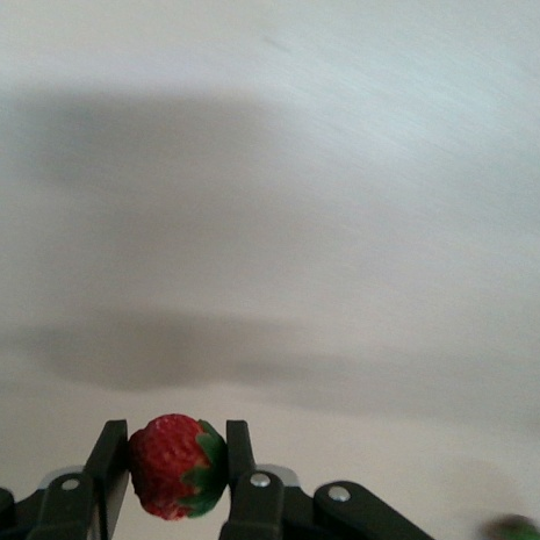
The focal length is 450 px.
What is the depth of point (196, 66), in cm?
17.1
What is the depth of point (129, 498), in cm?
25.0
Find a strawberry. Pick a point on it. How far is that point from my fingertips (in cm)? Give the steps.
Where the fingertips would meet: pixel (176, 444), depth ≈ 16.4 cm
Strawberry: pixel (170, 468), depth ≈ 12.9 cm
Forward = object depth - fingertip depth = 12.9 - 16.4 = -3.5 cm
Right of the fingertips ≈ 0.0 cm
Down from the fingertips ≈ -0.6 cm
Distance = √(forward² + right² + down²) = √((-3.5)² + 0.0² + (-0.6)²) = 3.6 cm
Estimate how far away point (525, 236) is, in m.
0.182
